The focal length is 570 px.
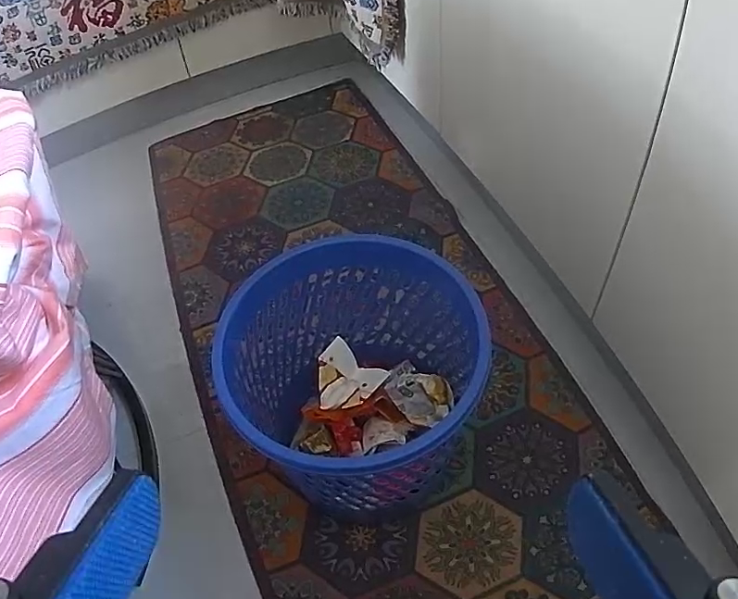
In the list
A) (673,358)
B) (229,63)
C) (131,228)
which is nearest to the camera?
(673,358)

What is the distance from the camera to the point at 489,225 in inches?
35.33

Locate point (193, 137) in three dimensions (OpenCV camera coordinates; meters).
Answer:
(-0.367, -0.341, 1.129)

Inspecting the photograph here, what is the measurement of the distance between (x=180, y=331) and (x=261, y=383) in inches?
11.33

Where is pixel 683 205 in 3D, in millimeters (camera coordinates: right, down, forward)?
(274, -82, 441)

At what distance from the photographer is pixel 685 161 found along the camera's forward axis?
1.370 ft

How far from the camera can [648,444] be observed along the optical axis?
2.114 ft

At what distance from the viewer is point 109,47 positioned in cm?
95.9

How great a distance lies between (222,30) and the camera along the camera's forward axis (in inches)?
41.01

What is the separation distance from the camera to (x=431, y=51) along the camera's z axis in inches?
31.37

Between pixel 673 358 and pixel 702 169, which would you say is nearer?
pixel 702 169

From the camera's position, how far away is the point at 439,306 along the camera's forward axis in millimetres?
570

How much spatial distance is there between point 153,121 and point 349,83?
0.438 m

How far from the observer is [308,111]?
1.146 m

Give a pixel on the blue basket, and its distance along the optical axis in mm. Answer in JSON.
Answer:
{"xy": [354, 321], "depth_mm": 647}

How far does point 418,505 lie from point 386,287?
0.840 feet

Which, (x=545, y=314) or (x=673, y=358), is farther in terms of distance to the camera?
(x=545, y=314)

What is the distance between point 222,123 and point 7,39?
49.6 cm

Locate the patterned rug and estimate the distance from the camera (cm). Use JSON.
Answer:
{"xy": [464, 544], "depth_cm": 59.9}
